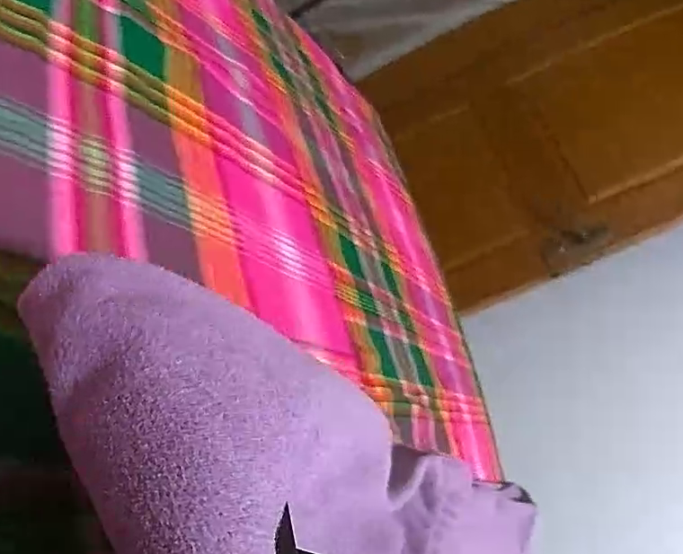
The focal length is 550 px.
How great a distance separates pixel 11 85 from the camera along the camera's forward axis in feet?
0.57

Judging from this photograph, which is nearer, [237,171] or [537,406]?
[237,171]

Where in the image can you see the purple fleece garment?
(208, 465)

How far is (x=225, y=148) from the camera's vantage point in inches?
12.00

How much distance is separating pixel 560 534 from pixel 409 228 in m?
1.09

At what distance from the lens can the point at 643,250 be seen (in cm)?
139.1

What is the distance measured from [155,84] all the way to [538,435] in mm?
1388

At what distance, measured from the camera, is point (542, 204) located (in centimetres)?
144.3

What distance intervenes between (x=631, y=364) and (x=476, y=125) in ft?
2.77

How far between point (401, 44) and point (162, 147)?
1.96 meters

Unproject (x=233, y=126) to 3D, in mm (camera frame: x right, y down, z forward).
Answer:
(-64, -95, 331)

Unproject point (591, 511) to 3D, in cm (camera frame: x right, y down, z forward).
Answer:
(68.4, 57.3, 126.0)

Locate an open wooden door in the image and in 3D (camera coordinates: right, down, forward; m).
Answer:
(604,125), at (0.768, -0.455, 1.439)

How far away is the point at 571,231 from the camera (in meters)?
1.37

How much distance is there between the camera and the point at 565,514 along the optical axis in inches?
50.75

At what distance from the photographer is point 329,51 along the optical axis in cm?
195.1

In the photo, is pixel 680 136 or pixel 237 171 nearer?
pixel 237 171

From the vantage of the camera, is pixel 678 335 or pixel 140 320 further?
pixel 678 335

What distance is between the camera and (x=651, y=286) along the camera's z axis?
1.36m
